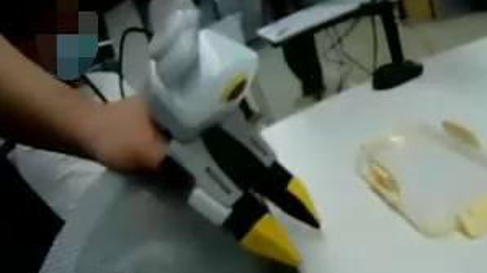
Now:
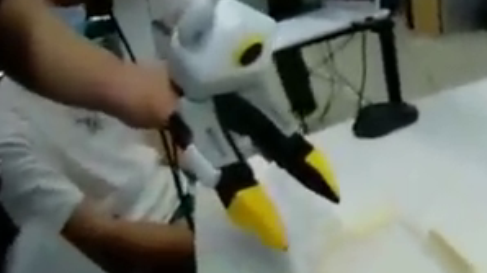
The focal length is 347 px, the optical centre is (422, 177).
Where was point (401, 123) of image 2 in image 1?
[409, 76]
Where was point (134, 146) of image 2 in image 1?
hidden
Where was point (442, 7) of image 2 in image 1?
out of view
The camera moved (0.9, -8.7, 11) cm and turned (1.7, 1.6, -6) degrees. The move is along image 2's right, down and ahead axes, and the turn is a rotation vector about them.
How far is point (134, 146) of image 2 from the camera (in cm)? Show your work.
Match in image 1: hidden, so can't triangulate
Estimated depth: about 58.1 cm
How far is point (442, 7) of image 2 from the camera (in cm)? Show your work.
Match in image 1: out of view, so can't triangulate
Estimated depth: about 442.8 cm
